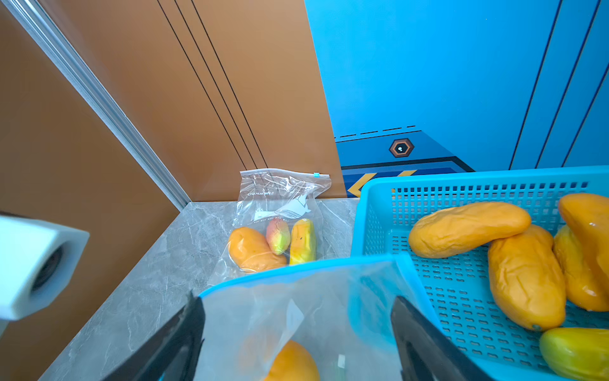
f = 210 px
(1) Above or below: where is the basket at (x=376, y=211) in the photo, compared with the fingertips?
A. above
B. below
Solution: A
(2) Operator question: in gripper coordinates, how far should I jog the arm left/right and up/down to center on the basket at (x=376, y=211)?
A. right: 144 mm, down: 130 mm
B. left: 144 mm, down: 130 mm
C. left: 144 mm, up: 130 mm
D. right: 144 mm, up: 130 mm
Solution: A
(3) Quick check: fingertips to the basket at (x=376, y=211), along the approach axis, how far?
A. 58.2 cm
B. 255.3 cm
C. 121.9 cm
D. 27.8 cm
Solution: D
